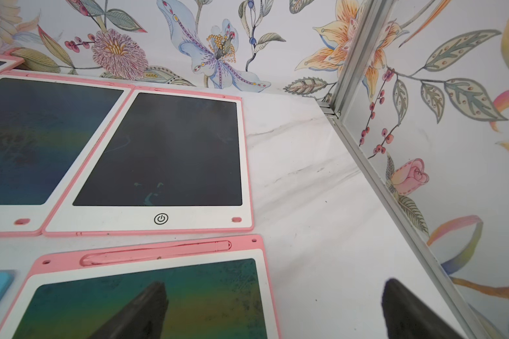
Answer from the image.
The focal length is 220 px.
teleop check: sideways distance from claw to the pink-framed writing tablet @ (215,321) in centimetres?
Answer: left: 4.5
Up or down from the gripper's aim in the wrist cam: how far to the pink-framed writing tablet @ (215,321) in centimetres?
Answer: down: 8.5
How far in front of the end effector tip, along its axis, is the pink-framed writing tablet @ (215,321) in centimetres?
Answer: 4.2
